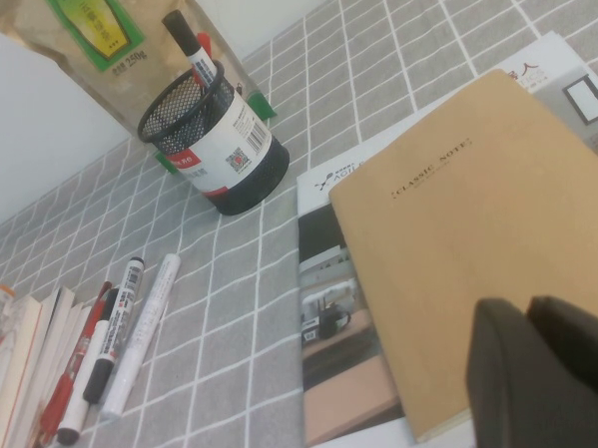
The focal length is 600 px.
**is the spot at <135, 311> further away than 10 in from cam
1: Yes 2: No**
1

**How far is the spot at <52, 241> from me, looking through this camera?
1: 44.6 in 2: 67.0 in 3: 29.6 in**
3

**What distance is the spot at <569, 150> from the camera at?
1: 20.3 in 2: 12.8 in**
2

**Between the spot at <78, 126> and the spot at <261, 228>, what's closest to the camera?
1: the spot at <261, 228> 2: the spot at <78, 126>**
1

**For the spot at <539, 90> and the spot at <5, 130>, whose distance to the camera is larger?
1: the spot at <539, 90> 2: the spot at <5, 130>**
2

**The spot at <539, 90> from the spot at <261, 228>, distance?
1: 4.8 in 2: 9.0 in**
2

